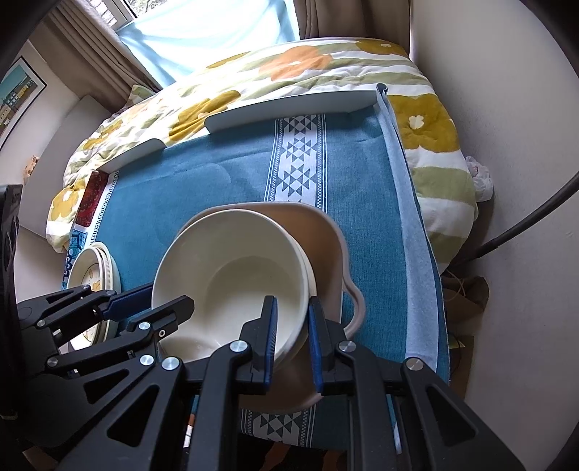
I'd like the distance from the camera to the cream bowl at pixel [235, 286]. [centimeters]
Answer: about 16.1 cm
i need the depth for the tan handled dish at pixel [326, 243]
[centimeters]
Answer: about 14.0 cm
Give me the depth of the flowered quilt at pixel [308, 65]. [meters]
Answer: about 0.611 m
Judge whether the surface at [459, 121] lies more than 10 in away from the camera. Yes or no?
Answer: yes
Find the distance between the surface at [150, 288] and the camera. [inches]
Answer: about 5.3 in
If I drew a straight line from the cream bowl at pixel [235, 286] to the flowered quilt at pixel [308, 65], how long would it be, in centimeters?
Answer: about 83.4 cm
